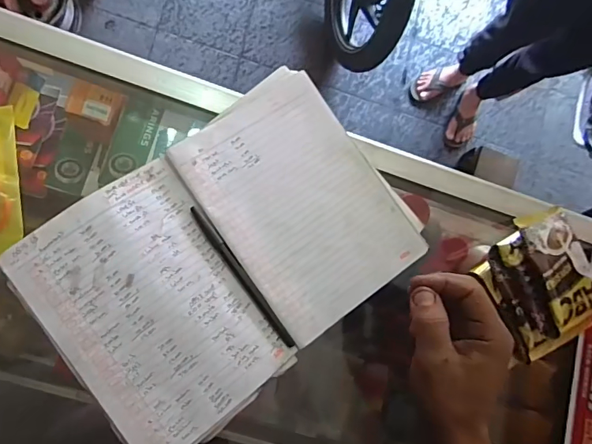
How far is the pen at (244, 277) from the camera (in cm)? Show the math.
Opposite edges: (191, 206), (292, 347)
True size across the view ≈ 15.1 cm
Size in the image = √((292 − 191)² + (347 − 206)²) = 173 px
Focal length ≈ 430 px
Distance from the camera = focal length × true size / size in the image = 430 × 15.1 / 173 = 37.5 cm
